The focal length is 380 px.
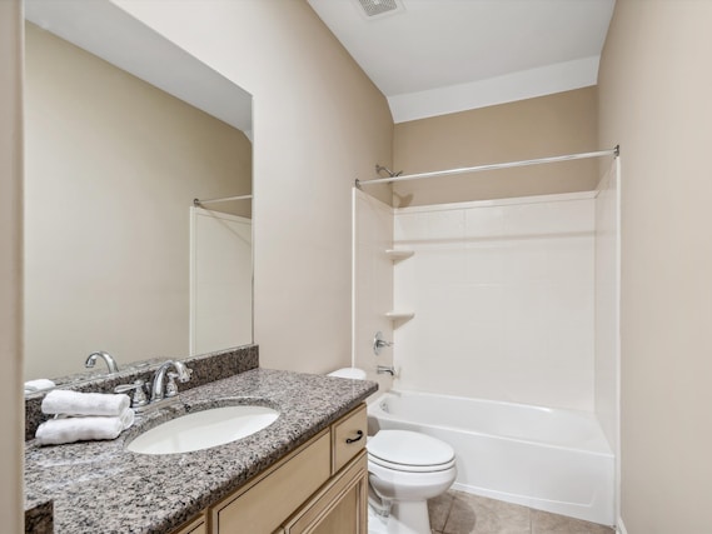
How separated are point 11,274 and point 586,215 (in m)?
2.90

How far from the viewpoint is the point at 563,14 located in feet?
6.64

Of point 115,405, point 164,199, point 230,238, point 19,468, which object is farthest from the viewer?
point 230,238

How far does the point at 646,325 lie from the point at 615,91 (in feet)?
4.19

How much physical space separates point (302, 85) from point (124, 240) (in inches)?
48.9

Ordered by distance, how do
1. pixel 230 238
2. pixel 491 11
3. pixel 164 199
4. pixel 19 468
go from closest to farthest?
pixel 19 468, pixel 164 199, pixel 230 238, pixel 491 11

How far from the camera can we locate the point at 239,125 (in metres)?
1.56

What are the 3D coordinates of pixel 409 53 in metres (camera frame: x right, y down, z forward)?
(0.35, -1.38, 2.42)

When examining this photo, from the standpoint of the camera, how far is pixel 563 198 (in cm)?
257

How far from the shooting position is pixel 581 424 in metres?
2.35

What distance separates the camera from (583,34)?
2193mm

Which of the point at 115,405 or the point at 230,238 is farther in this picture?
the point at 230,238

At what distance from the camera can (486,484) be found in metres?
2.13

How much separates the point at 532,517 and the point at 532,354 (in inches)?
40.4

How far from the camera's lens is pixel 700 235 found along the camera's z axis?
0.94 metres

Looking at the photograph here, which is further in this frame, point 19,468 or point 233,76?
point 233,76

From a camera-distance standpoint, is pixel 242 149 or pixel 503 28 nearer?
pixel 242 149

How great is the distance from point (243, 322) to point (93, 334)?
56 cm

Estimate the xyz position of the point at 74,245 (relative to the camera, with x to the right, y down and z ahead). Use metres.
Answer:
(-0.74, -0.06, 1.02)

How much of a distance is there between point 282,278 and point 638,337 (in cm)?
155

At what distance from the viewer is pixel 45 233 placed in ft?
3.17

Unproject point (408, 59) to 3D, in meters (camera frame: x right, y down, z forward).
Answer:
(0.35, -1.38, 2.49)

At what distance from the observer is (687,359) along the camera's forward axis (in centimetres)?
101
